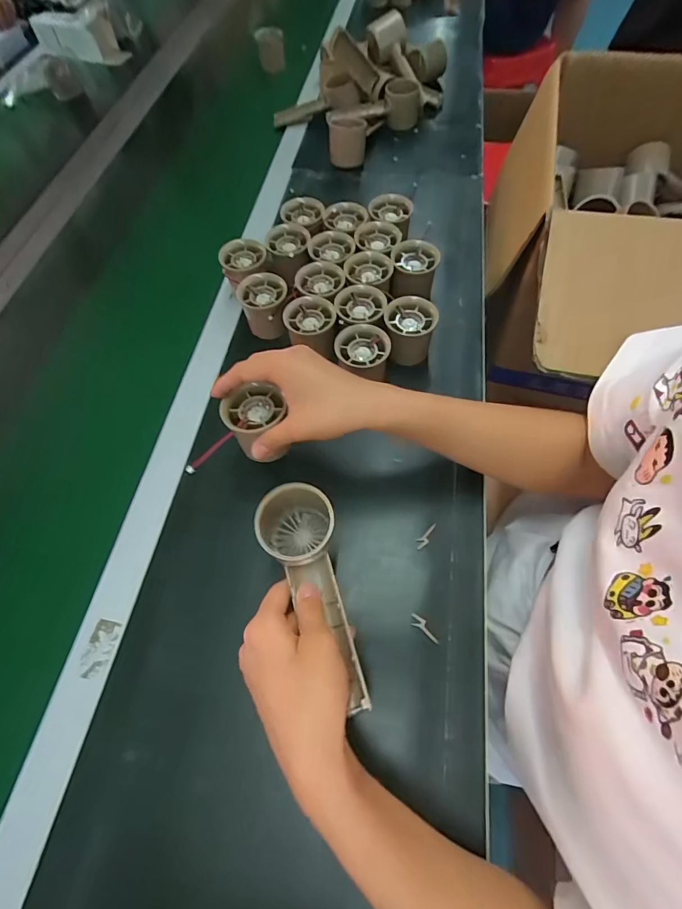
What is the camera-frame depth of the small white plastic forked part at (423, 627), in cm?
33.7
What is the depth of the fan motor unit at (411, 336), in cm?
45.6
